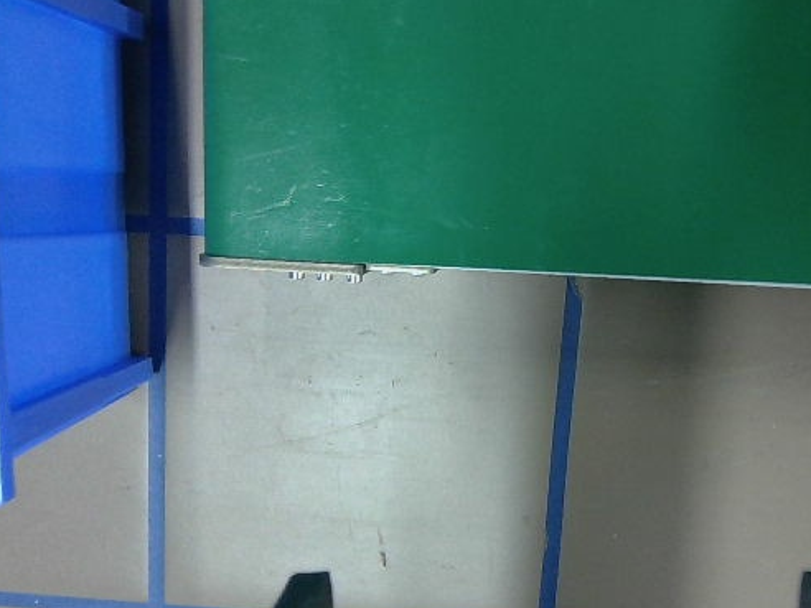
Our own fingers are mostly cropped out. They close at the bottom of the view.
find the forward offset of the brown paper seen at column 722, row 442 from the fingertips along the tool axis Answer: Approx. 292 mm.
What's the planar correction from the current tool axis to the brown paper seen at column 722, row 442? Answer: Go 110 mm right and 53 mm down.
